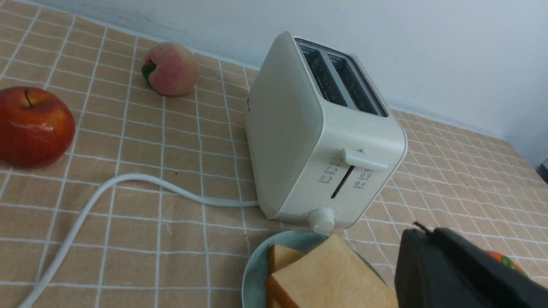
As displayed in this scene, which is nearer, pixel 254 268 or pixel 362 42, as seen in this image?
pixel 254 268

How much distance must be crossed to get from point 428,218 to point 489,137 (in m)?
0.563

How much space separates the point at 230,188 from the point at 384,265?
232 mm

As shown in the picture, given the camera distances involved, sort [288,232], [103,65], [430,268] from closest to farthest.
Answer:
[430,268] < [288,232] < [103,65]

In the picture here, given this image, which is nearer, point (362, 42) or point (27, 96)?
point (27, 96)

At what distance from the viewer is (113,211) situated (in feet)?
1.260

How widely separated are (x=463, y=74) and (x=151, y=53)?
2.260 ft

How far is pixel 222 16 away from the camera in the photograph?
0.684m

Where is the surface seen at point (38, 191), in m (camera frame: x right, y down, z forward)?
(-0.222, 0.030, 0.362)

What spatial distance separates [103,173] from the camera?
41.1 cm

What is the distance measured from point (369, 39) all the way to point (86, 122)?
0.550m

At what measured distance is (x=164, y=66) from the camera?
519 mm

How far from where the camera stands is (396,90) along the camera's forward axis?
876 mm

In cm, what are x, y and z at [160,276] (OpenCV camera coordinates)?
(-10.7, 10.9, 35.9)

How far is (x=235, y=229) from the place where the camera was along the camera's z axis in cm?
43.0

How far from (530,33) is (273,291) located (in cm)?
80.8

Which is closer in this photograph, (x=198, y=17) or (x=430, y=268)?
(x=430, y=268)

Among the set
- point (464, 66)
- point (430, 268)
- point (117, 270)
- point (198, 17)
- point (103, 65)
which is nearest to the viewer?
point (430, 268)

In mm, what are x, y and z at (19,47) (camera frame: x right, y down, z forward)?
(-322, -139, 484)

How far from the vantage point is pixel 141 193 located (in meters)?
0.415

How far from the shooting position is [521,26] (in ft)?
2.631

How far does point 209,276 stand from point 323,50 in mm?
315

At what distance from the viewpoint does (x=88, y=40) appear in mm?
562
